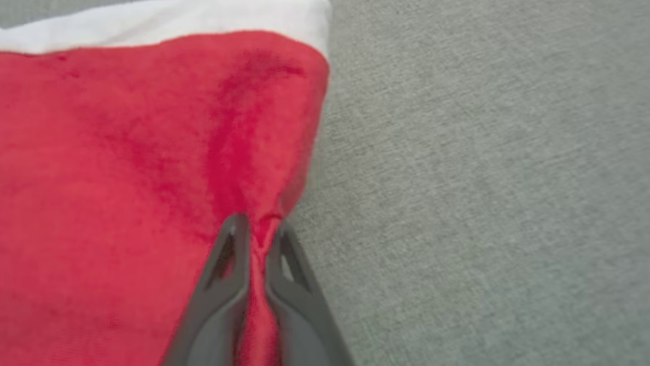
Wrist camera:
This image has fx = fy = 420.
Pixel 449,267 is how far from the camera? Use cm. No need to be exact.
13cm.
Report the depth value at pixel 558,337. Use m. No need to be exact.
0.12m.
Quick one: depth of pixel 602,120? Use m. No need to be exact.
0.16m.
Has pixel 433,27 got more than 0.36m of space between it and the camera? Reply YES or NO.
NO.
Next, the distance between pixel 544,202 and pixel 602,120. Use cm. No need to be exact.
4cm.
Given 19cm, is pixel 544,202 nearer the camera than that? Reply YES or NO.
YES.
